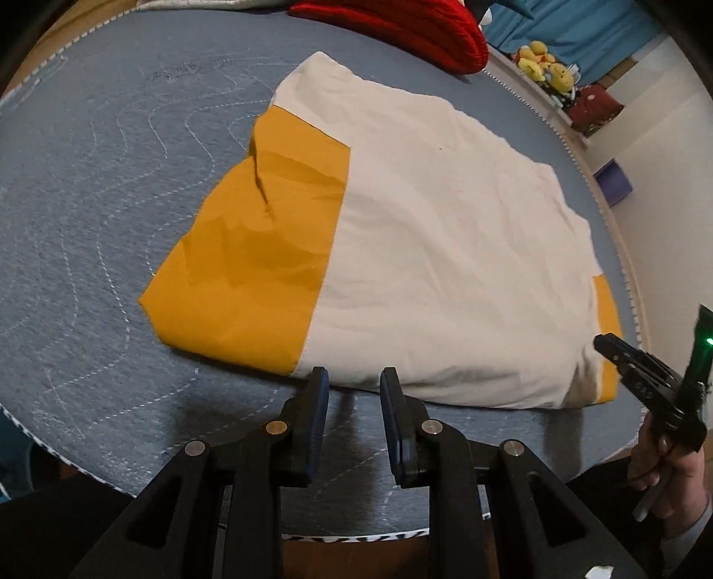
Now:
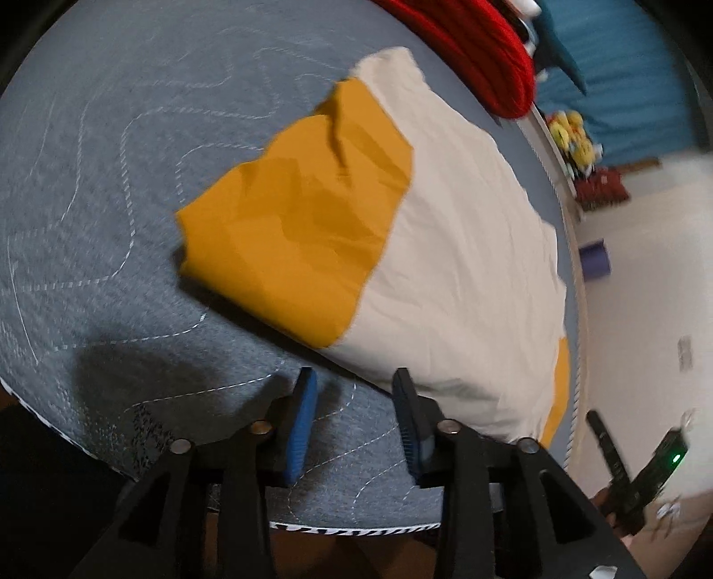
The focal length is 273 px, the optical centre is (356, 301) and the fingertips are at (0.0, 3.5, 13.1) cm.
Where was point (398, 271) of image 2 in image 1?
[353, 279]
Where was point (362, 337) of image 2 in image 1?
[322, 357]
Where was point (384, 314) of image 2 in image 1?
[344, 327]
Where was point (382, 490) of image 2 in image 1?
[413, 492]
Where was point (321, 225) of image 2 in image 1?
[262, 264]
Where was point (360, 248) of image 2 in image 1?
[304, 271]
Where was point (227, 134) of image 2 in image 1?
[179, 209]
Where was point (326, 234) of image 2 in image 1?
[269, 271]
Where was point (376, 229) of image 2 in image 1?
[315, 248]
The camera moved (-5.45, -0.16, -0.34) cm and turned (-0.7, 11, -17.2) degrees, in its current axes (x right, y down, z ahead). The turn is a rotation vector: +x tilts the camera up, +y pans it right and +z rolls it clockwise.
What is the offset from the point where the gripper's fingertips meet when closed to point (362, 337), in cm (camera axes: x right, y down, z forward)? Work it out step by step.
Same point in image 1: (322, 357)
Lens distortion: small
Corrected for the turn = (322, 357) rotated by (0.7, -11, 17.2) degrees = (252, 335)
Disparity in x = 252 - 362 = -110 px
Pixels from centre = 252 - 356 = -104 px
Depth = (focal length · move right - pixels from centre · move ahead) / disparity = (273 · (-5.45) - (-104) · (-0.34)) / (-110) = (-1487.85 - 35.36) / (-110) = -1523.21 / (-110) = 13.8 cm
Right of the camera = (x - centre x) · depth / focal length = (362 - 356) · 13.8 / 273 = 0.3 cm
Down from the camera = (y - centre y) · depth / focal length = (337 - 301) · 13.8 / 273 = 1.8 cm
Offset = (right, down, depth) - fingertips = (0.3, 1.8, 13.8) - (0.0, 3.5, 13.1) = (0.3, -1.7, 0.7) cm
Between the fingers? maybe
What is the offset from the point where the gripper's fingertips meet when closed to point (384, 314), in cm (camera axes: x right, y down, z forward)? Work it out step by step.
Same point in image 1: (344, 327)
Lens distortion: small
Corrected for the turn = (344, 327) rotated by (0.7, -11, 17.2) degrees = (284, 312)
Disparity in x = 284 - 384 = -100 px
Pixels from centre = 284 - 356 = -72 px
Depth = (focal length · move right - pixels from centre · move ahead) / disparity = (273 · (-5.45) - (-72) · (-0.34)) / (-100) = (-1487.85 - 24.48) / (-100) = -1512.33 / (-100) = 15.1 cm
Right of the camera = (x - centre x) · depth / focal length = (384 - 356) · 15.1 / 273 = 1.5 cm
Down from the camera = (y - centre y) · depth / focal length = (314 - 301) · 15.1 / 273 = 0.7 cm
Offset = (right, down, depth) - fingertips = (1.5, 0.7, 15.1) - (0.0, 3.5, 13.1) = (1.5, -2.8, 2.0) cm
Between the fingers? no
